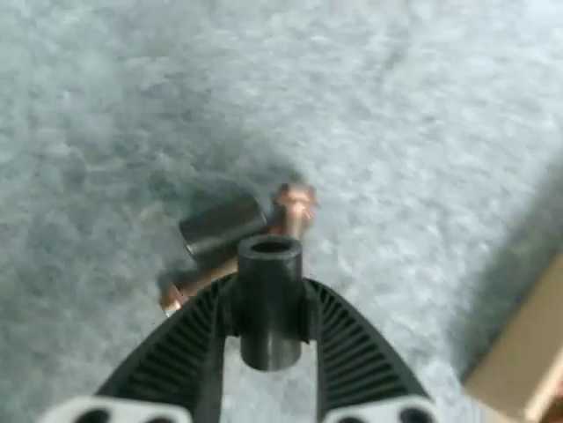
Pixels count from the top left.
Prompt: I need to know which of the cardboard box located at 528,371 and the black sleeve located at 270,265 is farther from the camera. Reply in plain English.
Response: Between the cardboard box located at 528,371 and the black sleeve located at 270,265, the more distant from the lens is the cardboard box.

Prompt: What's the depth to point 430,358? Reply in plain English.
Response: The range from the camera to point 430,358 is 0.180 metres.

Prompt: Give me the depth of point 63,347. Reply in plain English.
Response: Judging by eye, point 63,347 is 0.160 metres from the camera.

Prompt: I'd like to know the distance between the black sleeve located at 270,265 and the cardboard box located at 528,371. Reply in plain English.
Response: A string stretched from the black sleeve located at 270,265 to the cardboard box located at 528,371 would measure 0.120 metres.

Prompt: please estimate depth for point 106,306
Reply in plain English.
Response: From the viewpoint of this photo, point 106,306 is 0.165 metres away.

